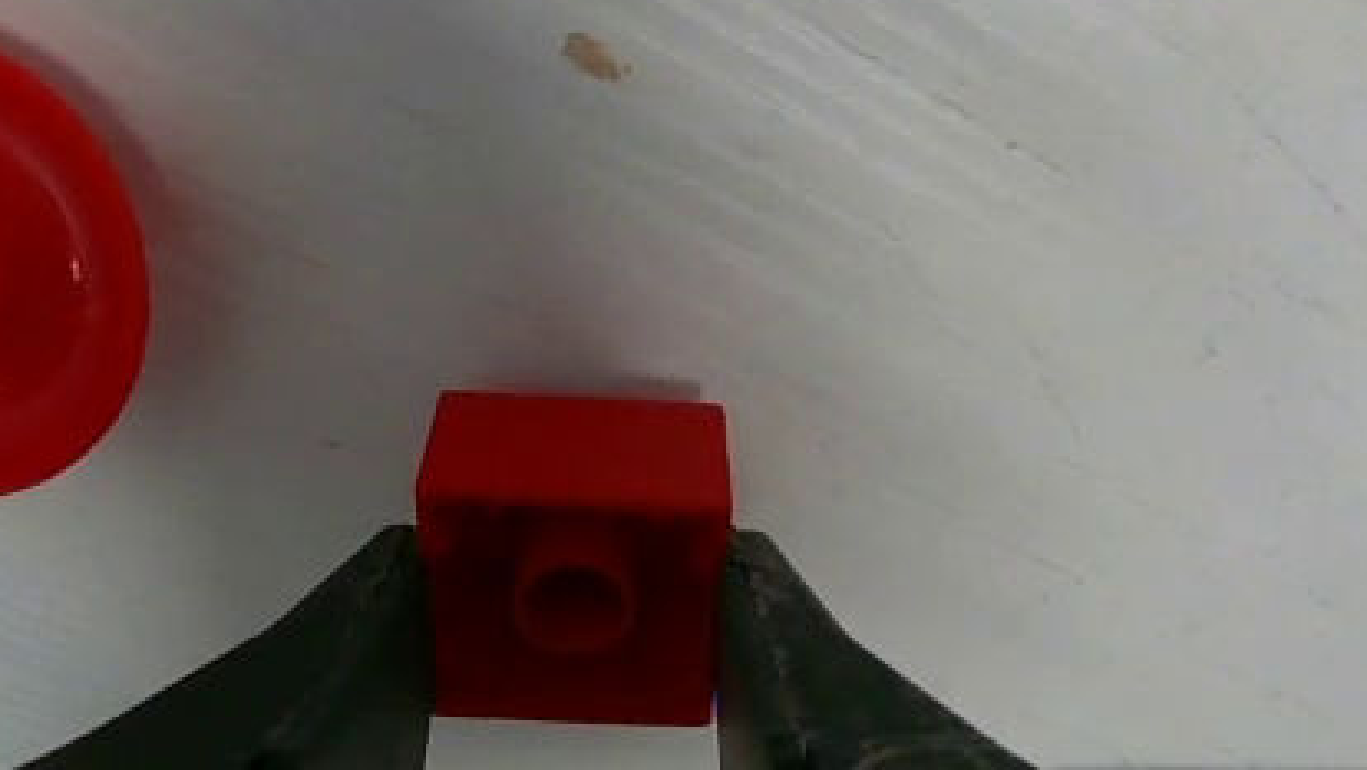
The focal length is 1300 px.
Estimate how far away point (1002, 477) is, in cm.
15.6
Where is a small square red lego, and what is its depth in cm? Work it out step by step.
Location: (576, 513)
Endpoints: (565, 718), (579, 398)
Size in the image = √((579 − 565)² + (718 − 398)²) = 320 px
Real size ≈ 3.5 cm
Depth = focal length × real size / size in the image = 1300 × 3.5 / 320 = 14.2 cm
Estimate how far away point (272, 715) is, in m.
0.09
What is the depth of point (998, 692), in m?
0.17
